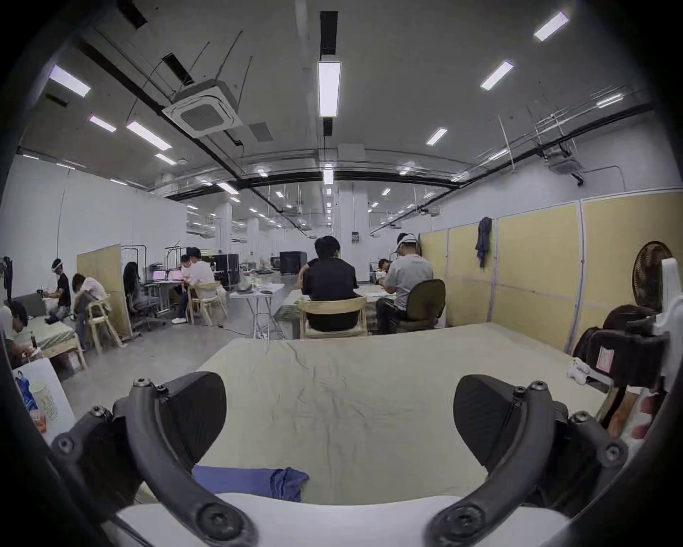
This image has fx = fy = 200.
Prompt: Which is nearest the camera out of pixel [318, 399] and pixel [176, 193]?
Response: Pixel [318, 399]

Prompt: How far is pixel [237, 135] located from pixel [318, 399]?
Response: 24.9 feet

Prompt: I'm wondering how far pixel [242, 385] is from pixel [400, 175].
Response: 23.4 feet

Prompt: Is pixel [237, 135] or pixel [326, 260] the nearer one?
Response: Pixel [326, 260]

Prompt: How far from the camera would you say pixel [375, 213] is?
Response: 25.5 feet

